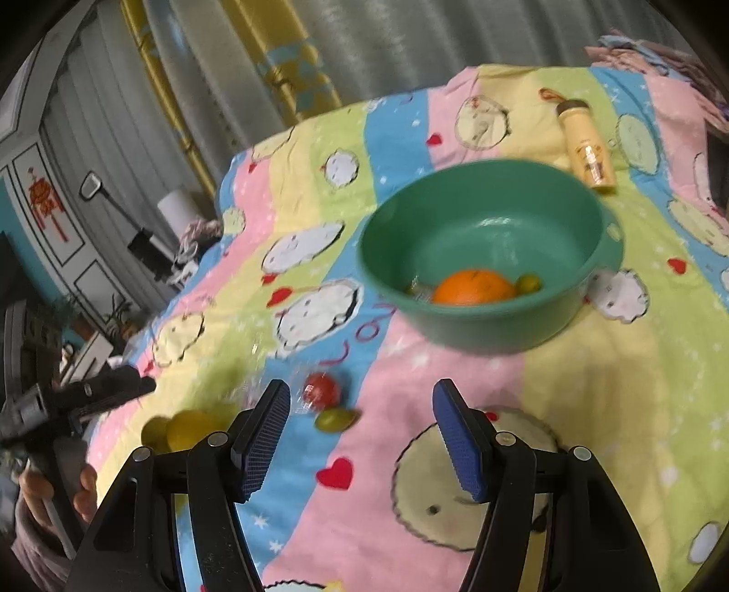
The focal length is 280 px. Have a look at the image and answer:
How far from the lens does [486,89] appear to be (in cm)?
31.0

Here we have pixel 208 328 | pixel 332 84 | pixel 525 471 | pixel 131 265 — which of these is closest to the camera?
pixel 525 471

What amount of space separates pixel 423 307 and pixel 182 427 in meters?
0.22

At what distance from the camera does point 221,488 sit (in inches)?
2.05

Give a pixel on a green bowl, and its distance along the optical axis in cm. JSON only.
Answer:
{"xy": [492, 255], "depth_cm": 26.1}

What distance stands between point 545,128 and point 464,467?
47.7 cm

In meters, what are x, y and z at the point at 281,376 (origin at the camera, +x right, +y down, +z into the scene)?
(-0.077, 0.062, 0.257)

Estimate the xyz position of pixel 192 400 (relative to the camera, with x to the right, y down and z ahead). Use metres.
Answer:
(-0.206, 0.109, 0.285)

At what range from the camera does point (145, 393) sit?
20.6 cm

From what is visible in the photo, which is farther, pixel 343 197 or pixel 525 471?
pixel 343 197

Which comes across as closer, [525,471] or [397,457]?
[525,471]

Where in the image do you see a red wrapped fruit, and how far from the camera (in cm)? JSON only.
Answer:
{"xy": [321, 390], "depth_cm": 20.2}

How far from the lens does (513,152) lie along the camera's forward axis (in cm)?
34.3

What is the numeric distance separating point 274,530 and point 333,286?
272 mm

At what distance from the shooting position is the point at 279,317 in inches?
13.34

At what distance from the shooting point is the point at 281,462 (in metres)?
0.19

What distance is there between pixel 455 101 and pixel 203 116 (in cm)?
98.4

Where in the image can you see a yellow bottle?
(586, 144)

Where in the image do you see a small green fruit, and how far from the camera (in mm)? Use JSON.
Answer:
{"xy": [529, 283], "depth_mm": 161}

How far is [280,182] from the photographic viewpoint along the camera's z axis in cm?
55.6

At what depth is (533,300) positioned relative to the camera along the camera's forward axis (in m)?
0.13
